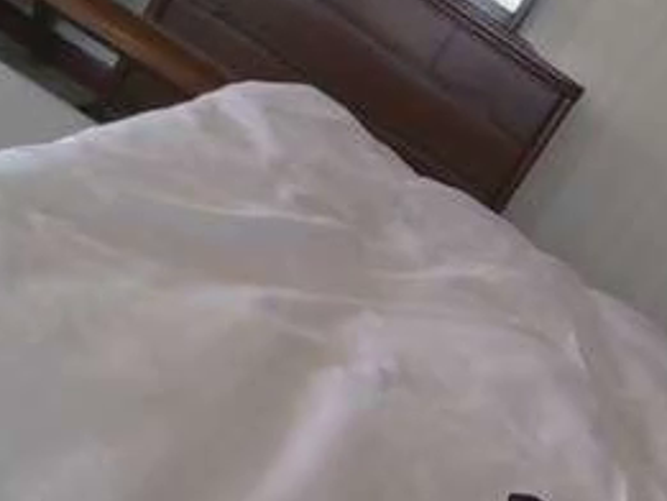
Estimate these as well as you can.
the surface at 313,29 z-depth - 2.88 m
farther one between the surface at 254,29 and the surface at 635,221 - the surface at 635,221
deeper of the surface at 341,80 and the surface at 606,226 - the surface at 606,226
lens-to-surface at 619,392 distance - 0.95 m
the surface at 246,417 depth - 0.47 m
